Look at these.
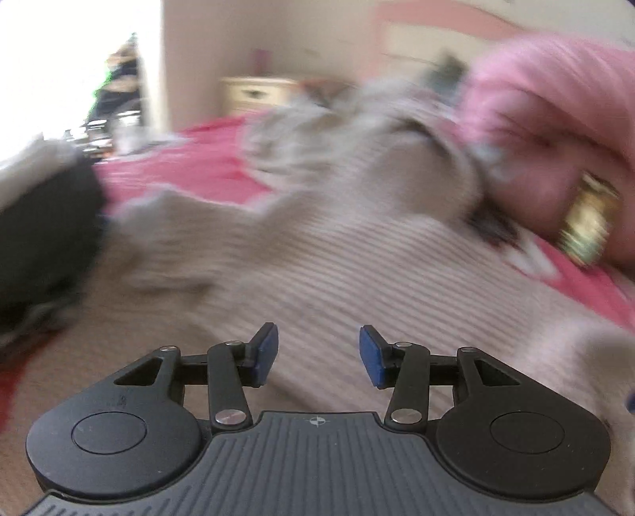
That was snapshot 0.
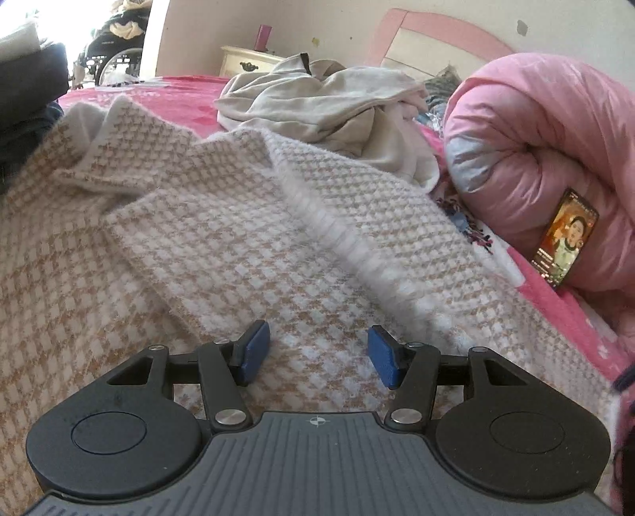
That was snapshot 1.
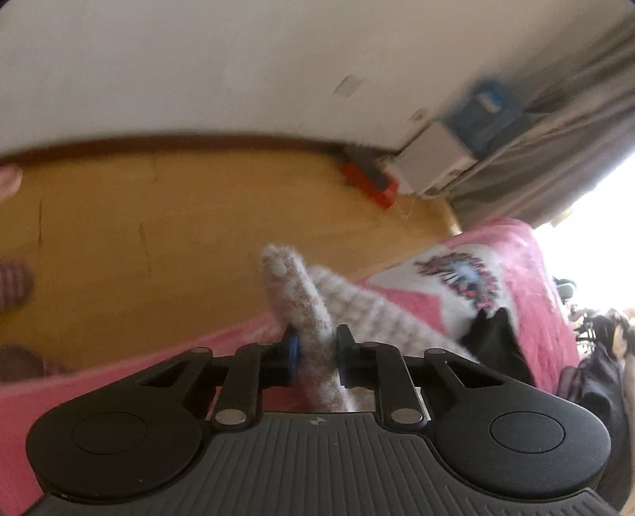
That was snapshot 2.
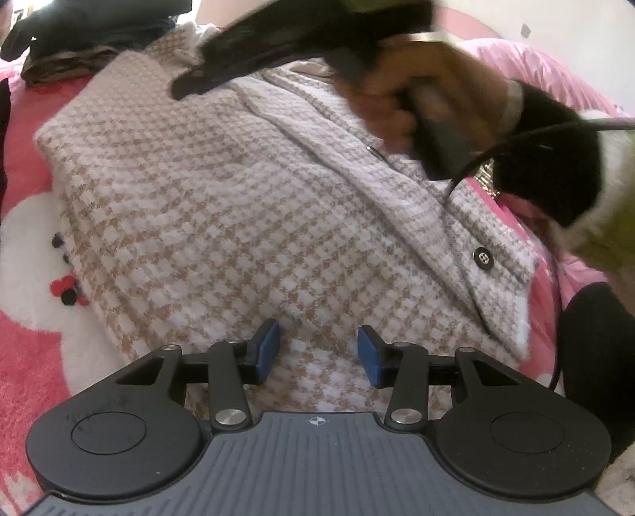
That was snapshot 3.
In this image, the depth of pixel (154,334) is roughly 12.1 centimeters.
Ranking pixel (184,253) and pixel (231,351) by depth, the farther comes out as pixel (184,253).
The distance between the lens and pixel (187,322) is 13.5 centimeters.
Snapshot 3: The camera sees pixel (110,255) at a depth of 13.0 centimeters.
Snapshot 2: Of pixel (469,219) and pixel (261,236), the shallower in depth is pixel (261,236).
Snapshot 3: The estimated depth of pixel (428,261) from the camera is 23.3 centimeters.
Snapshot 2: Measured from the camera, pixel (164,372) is 7.2 centimeters away.
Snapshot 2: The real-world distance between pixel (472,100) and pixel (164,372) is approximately 147.0 centimeters.
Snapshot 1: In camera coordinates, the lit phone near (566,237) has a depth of 33.0 centimeters.
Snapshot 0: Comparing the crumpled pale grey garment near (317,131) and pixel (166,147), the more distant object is pixel (166,147).
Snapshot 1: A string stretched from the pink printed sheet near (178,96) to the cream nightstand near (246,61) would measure 99.8 centimeters.
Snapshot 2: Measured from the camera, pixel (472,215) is 146.0 centimeters away.
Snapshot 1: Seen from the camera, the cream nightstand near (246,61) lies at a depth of 124.3 centimeters.
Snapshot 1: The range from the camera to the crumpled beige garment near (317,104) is 41.9 centimeters.
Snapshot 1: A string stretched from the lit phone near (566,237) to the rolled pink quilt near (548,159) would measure 12.3 centimeters.
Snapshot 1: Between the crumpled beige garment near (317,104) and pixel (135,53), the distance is 175.1 centimeters.
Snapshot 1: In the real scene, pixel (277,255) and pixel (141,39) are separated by 199.9 centimeters, point to point.
